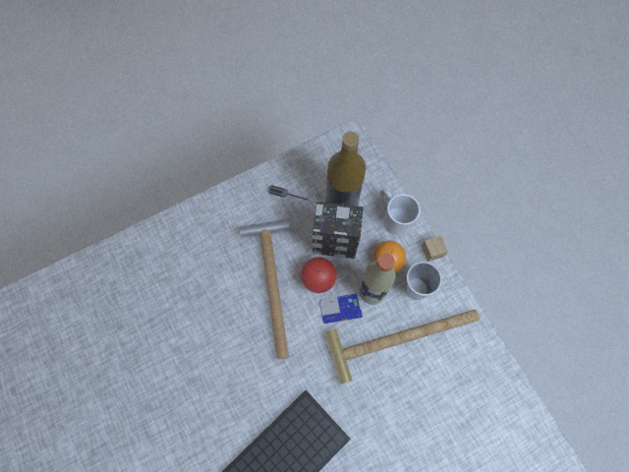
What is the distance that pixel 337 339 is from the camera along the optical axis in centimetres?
116.3

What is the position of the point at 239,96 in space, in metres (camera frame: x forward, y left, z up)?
(2.252, 0.301, 0.557)

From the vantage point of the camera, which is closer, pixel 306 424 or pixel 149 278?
pixel 306 424

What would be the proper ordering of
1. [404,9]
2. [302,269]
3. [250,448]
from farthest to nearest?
1. [404,9]
2. [302,269]
3. [250,448]

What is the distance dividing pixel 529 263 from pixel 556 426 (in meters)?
0.99

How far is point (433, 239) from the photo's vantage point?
122.2cm

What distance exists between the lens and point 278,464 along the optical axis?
1.09m

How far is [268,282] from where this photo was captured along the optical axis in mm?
1203

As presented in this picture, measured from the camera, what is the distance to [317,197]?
1.29 m

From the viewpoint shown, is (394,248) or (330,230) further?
(394,248)

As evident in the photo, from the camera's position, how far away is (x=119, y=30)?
2.35 meters

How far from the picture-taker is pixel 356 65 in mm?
2306

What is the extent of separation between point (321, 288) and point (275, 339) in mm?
143

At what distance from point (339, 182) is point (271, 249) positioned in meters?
0.23

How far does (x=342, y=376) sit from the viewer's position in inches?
44.84

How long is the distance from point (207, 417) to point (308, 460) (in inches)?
8.61

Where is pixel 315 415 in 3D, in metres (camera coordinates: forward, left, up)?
(1.121, -0.003, -0.358)
